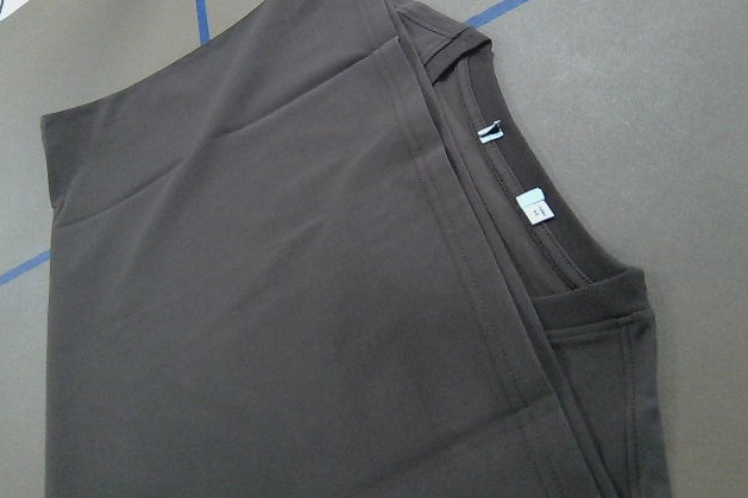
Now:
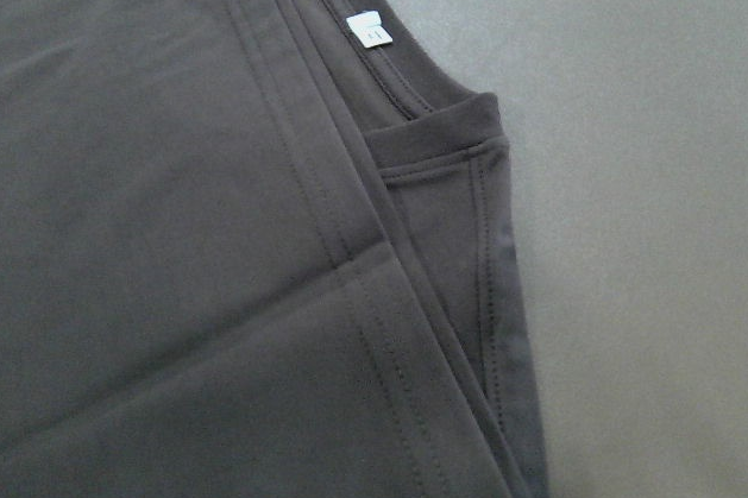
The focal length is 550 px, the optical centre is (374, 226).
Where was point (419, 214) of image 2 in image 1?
[578, 372]
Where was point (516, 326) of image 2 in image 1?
[658, 475]
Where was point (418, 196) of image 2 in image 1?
[577, 357]
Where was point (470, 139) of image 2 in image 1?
[620, 310]
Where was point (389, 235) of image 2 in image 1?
[555, 389]
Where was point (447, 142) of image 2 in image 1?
[601, 311]
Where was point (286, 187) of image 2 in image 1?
[475, 343]
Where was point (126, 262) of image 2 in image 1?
[371, 394]
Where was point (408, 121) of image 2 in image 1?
[569, 290]
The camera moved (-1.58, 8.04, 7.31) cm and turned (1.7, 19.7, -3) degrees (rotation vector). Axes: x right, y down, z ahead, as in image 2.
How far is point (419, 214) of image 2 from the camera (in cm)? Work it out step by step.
Same point in image 1: (578, 372)
Lens distortion: small
With the camera's turn undone = (578, 372) rotated by (-1.7, -19.7, 3) degrees = (373, 385)
Disparity in y = 385 - 214 = 171 px
Pixels from centre = 385 - 226 = 159 px
Depth = (focal length * move down - pixels from centre * move ahead) / disparity = (550 * 8.04 - 159 * 7.31) / 171 = (4422 - 1162.29) / 171 = 3259.71 / 171 = 19.1 cm
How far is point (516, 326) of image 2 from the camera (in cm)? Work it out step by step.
Same point in image 1: (658, 475)
Lens distortion: small
With the camera's turn undone = (658, 475) rotated by (-1.7, -19.7, 3) degrees = (438, 477)
Disparity in y = 477 - 326 = 151 px
Pixels from centre = 477 - 226 = 251 px
Depth = (focal length * move down - pixels from centre * move ahead) / disparity = (550 * 8.04 - 251 * 7.31) / 151 = (4422 - 1834.81) / 151 = 2587.19 / 151 = 17.1 cm
